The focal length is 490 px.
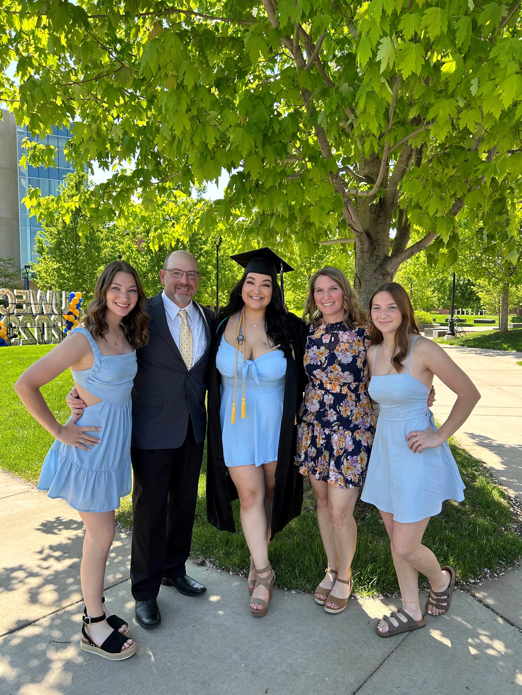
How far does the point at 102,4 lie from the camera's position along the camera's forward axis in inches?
139

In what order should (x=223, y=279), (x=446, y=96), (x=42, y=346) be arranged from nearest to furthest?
(x=446, y=96) → (x=42, y=346) → (x=223, y=279)

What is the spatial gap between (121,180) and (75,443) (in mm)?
3501

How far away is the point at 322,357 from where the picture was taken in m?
3.23

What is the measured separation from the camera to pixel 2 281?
48219 millimetres

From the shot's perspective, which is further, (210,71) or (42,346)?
(42,346)

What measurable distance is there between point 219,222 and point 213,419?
2.66 m

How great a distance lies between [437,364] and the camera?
274cm

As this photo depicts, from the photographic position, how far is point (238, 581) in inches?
139

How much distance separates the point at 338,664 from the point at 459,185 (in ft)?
11.1

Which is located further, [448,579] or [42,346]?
[42,346]

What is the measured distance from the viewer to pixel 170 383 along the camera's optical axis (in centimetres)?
317

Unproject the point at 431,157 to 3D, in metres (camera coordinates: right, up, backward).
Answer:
(1.51, 1.69, -4.32)

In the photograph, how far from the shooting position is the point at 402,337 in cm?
289

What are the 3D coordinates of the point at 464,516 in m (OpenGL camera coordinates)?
(1.90, -1.58, -4.54)

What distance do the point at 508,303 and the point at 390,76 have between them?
31897 mm

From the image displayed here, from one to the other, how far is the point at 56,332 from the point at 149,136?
22.7 metres

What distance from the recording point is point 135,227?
309 inches

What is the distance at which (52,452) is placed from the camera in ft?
9.28

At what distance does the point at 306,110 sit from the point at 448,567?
3.76 meters

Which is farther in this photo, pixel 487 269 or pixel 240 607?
pixel 487 269

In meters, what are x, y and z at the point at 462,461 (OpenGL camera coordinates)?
(2.55, -1.44, -6.15)

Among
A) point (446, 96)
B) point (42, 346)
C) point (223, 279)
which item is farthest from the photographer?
point (223, 279)
